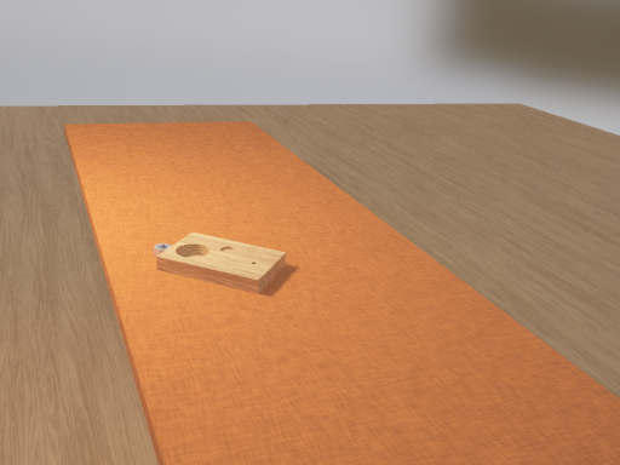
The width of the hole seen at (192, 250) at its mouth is 2.1 inches.
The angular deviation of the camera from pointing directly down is 68°.
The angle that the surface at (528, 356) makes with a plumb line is 90°.
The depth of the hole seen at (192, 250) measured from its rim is 0.7 inches.
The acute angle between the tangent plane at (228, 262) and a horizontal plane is 0°.
